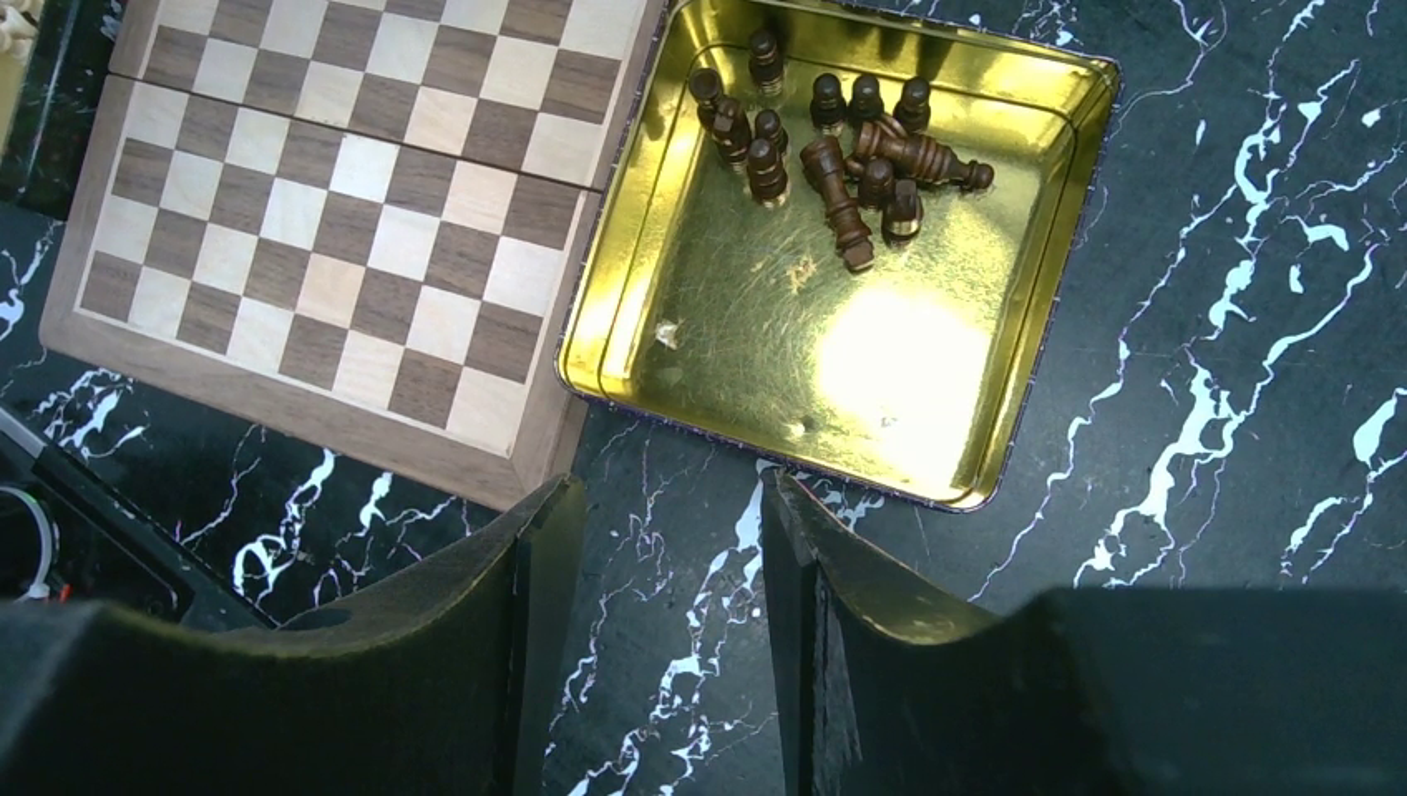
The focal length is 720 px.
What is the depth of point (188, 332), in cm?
34.7
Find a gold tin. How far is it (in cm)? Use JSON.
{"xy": [851, 372], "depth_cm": 30.6}
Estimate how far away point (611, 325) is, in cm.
31.0
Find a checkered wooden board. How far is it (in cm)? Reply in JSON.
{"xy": [472, 78], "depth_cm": 32.3}
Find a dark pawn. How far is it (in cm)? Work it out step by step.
Location: (911, 108)
Opposite edges: (911, 78), (911, 133)
Size in pixels = 133 − 78 = 55 px
True size ≈ 2.2 cm
Distance = focal length × true size / size in pixels = 720 × 2.2 / 55 = 28.8 cm
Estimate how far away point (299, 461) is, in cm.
36.1
